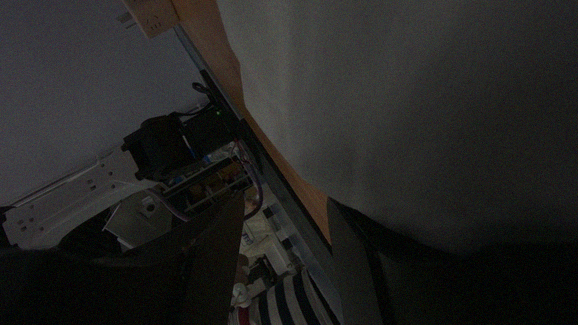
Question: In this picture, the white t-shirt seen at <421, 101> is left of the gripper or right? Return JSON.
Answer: {"estimate": "right"}

